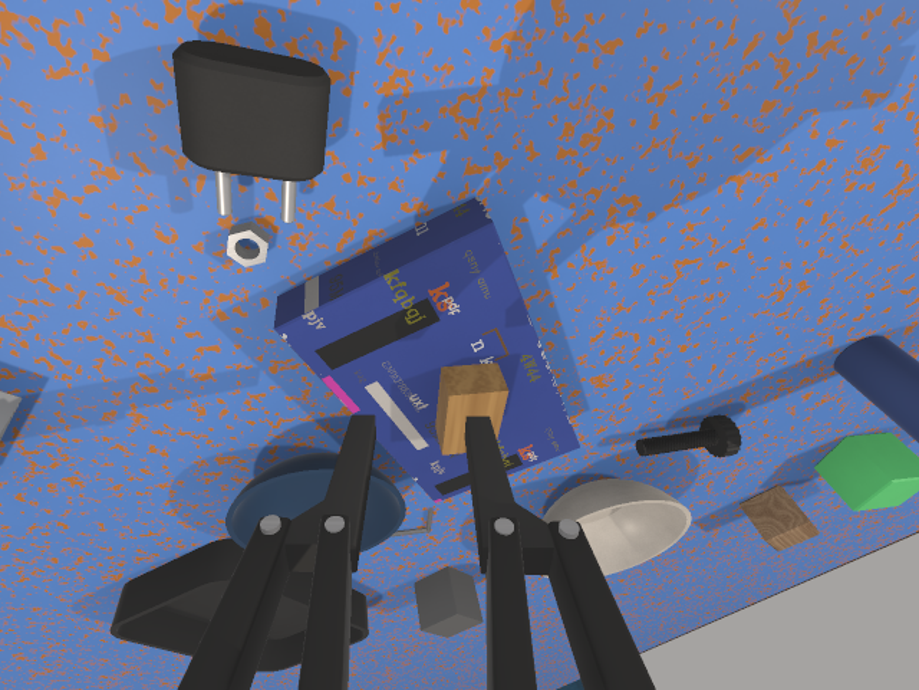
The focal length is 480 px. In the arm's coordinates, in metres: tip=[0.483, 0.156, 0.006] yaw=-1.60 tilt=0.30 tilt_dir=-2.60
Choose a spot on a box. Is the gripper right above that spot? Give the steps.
Box: pixel (425, 327)
Going straight down, the gripper lands at: (405, 349)
Error right in the picture ≈ 0.008 m
Error up in the picture ≈ 0.010 m
Picture right, in the arm's axes = (cos(yaw), sin(yaw)) = (cos(-1.60), sin(-1.60)) = (-0.029, -1.000)
Picture up, in the arm's axes = (-sin(yaw), cos(yaw)) = (1.000, -0.029)
Move = error right × picture right + error up × picture up = 0.008 × (-0.029, -1.000) + 0.010 × (1.000, -0.029) = (0.010, -0.008) m
Target = tip + move = (0.483, 0.156) + (0.010, -0.008) = (0.493, 0.148) m
Length of the move = √(0.010² + (-0.008)²) = 0.013 m
Lined up (within 0.02 m)? 0.013 < 0.02, so yes
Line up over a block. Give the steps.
Block: pixel (468, 398)
Going straight down, the gripper lands at: (405, 349)
Error right in the picture ≈ 0.022 m
Error up in the picture ≈ -0.014 m
Picture right, in the arm's axes = (cos(yaw), sin(yaw)) = (cos(-1.60), sin(-1.60)) = (-0.029, -1.000)
Picture up, in the arm's axes = (-sin(yaw), cos(yaw)) = (1.000, -0.029)
Move = error right × picture right + error up × picture up = 0.022 × (-0.029, -1.000) + (-0.014) × (1.000, -0.029) = (-0.015, -0.022) m
Target = tip + move = (0.483, 0.156) + (-0.015, -0.022) = (0.468, 0.134) m
Length of the move = √((-0.015)² + (-0.022)²) = 0.027 m
Lined up already (within 0.02 m)? 0.027 ≥ 0.02, so no
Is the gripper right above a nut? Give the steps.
Nut: pixel (246, 253)
Going straight down, the gripper lands at: (405, 349)
Error right in the picture ≈ -0.054 m
Error up in the picture ≈ 0.036 m
Picture right, in the arm's axes = (cos(yaw), sin(yaw)) = (cos(-1.60), sin(-1.60)) = (-0.029, -1.000)
Picture up, in the arm's axes = (-sin(yaw), cos(yaw)) = (1.000, -0.029)
Move = error right × picture right + error up × picture up = -0.054 × (-0.029, -1.000) + 0.036 × (1.000, -0.029) = (0.038, 0.053) m
Target = tip + move = (0.483, 0.156) + (0.038, 0.053) = (0.521, 0.209) m
Length of the move = √(0.038² + 0.053²) = 0.065 m
Lined up (within 0.02 m)? 0.065 ≥ 0.02, so no
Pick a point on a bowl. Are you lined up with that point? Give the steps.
Bowl: pixel (308, 495)
Going straight down, the gripper lands at: (405, 349)
Error right in the picture ≈ -0.056 m
Error up in the picture ≈ -0.121 m
Picture right, in the arm's axes = (cos(yaw), sin(yaw)) = (cos(-1.60), sin(-1.60)) = (-0.029, -1.000)
Picture up, in the arm's axes = (-sin(yaw), cos(yaw)) = (1.000, -0.029)
Move = error right × picture right + error up × picture up = -0.056 × (-0.029, -1.000) + (-0.121) × (1.000, -0.029) = (-0.119, 0.060) m
Target = tip + move = (0.483, 0.156) + (-0.119, 0.060) = (0.364, 0.216) m
Length of the move = √((-0.119)² + 0.060²) = 0.133 m
Lined up (within 0.02 m)? 0.133 ≥ 0.02, so no
